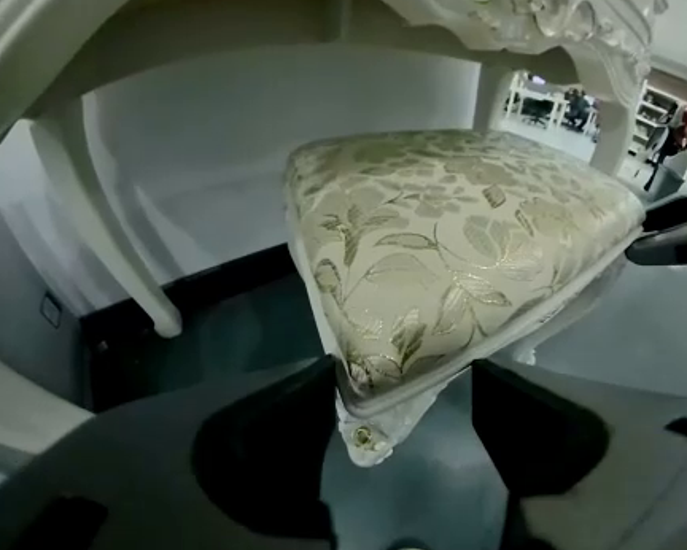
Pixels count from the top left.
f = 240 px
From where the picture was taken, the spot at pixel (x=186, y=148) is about 389 millimetres away.
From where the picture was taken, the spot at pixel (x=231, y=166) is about 445 millimetres away.
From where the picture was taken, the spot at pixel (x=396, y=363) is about 80 millimetres away.
